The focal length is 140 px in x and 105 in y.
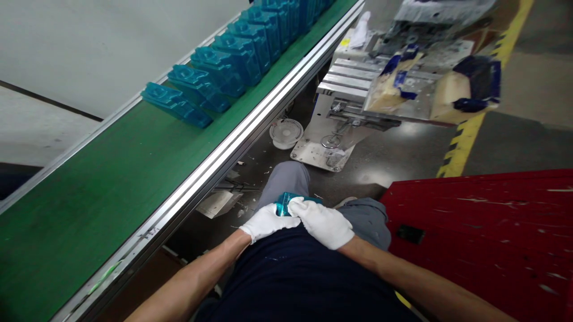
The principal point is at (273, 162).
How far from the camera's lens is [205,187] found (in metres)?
0.36

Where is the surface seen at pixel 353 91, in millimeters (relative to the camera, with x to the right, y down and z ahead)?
(167, -198, 292)

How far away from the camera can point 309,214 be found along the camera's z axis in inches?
11.92

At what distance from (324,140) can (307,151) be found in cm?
32.0

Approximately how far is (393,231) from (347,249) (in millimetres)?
599

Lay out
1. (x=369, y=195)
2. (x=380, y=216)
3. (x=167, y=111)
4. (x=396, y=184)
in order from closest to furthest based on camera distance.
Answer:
(x=167, y=111), (x=380, y=216), (x=396, y=184), (x=369, y=195)

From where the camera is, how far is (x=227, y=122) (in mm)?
387

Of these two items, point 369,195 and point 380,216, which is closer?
point 380,216

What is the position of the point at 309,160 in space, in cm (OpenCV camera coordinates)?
(26.2, -1.6, 103.7)

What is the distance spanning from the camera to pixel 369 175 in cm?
111.0

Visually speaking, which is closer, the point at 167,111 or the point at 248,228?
the point at 248,228

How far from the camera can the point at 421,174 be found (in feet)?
3.65

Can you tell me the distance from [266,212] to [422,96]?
0.44m

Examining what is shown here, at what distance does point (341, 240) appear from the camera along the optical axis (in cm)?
26.9

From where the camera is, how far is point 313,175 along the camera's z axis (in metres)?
1.11

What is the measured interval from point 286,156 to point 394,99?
1.05m

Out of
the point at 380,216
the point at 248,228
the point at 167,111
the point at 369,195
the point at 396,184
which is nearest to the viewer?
the point at 248,228

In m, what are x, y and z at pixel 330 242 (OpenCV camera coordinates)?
(0.110, 0.208, 0.272)

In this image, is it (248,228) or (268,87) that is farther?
(268,87)

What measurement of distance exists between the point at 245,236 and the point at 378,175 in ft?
3.98

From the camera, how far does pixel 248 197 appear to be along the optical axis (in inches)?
45.97

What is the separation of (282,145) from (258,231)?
96.0cm

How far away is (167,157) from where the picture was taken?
369 mm
